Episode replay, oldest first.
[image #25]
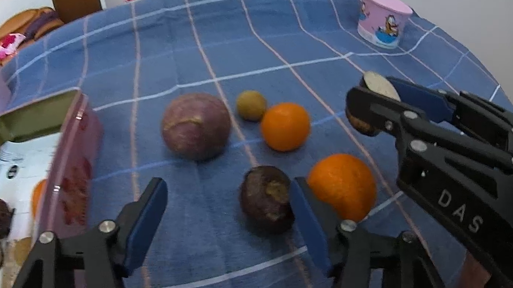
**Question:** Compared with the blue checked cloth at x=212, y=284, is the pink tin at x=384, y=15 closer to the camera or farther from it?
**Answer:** farther

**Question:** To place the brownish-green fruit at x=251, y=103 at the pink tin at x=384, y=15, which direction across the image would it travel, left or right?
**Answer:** right

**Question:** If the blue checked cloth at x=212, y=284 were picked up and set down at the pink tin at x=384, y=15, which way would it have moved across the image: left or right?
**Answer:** right

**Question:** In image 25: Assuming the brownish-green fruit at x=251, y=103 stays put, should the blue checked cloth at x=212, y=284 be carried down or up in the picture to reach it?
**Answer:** up

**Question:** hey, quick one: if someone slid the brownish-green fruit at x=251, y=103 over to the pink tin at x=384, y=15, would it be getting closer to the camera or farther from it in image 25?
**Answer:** farther

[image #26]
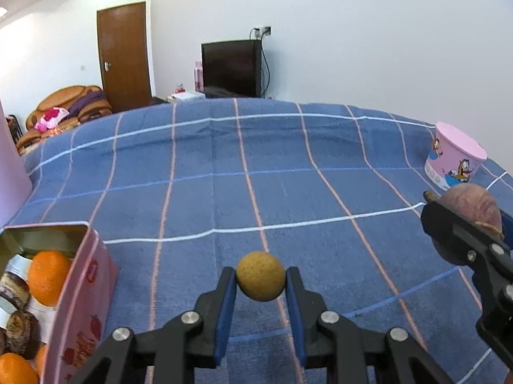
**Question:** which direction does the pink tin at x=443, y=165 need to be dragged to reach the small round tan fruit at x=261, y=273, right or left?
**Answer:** left

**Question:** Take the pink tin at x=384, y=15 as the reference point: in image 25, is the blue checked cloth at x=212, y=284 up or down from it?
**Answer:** down

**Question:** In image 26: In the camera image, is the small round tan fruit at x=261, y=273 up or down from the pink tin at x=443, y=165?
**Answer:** down

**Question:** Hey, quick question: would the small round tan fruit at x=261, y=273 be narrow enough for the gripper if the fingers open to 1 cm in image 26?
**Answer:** No

